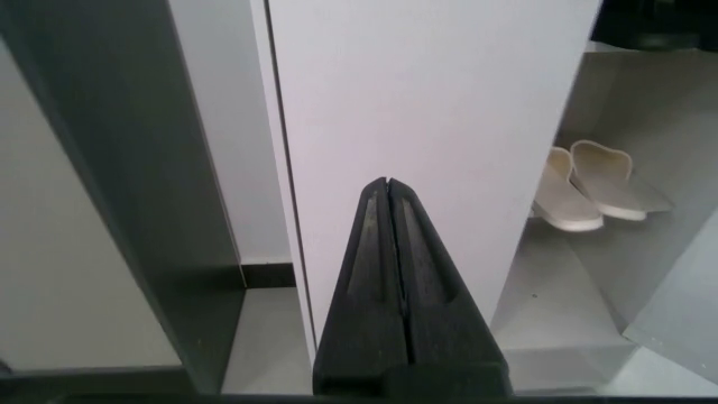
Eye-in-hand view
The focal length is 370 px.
Operator: Point (208, 305) — depth in cm? Just the number.
Robot: 59.6
Operator: I wonder if point (651, 228) is further away from the camera than point (227, 269). Answer yes or no.
Robot: No.
Operator: Along the viewing direction, how far away is point (433, 76) in cm? Just the number.
Robot: 29.6
Operator: dist point (651, 228) to point (227, 269) in cm? Just the number.
Robot: 66.0
Operator: Please determine how far apart point (433, 76) and point (572, 251) are. Give it in cm. Just the number.
Robot: 54.4
Operator: Let me know the depth of point (28, 379). Give it in cm. Just the number.
Robot: 58.9
Operator: Find the distance between point (572, 251) and the camera. Give it in cm. Just the number.
Robot: 68.2
